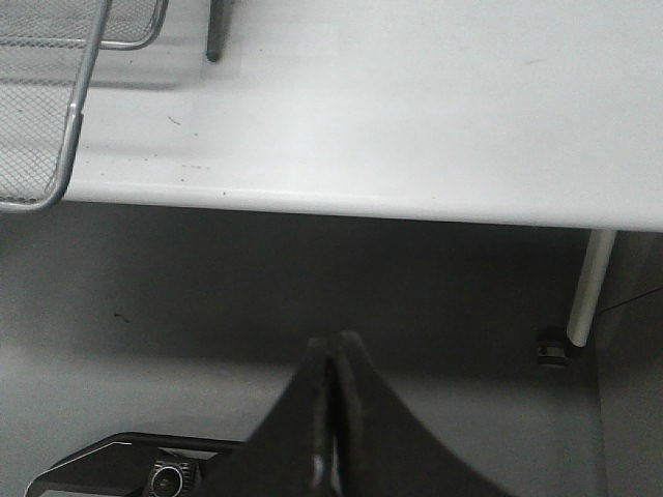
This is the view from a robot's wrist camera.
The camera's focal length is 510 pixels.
Looking at this photo, what's the depth of the point at x=346, y=289?
A. 107.3cm
B. 57.7cm
A
The point at x=346, y=289 from the point at x=176, y=405, distance?
A. 41.3cm
B. 25.9cm
A
Next: the point at x=367, y=193 or the point at x=544, y=320, which is closer to the camera?
A. the point at x=544, y=320
B. the point at x=367, y=193
B
Under 43cm from the camera, the point at x=419, y=385?
A. No
B. Yes
A
What is the distance between the camera and the point at x=251, y=24?
A. 97.6cm
B. 63.1cm
C. 40.8cm
D. 150.9cm
C
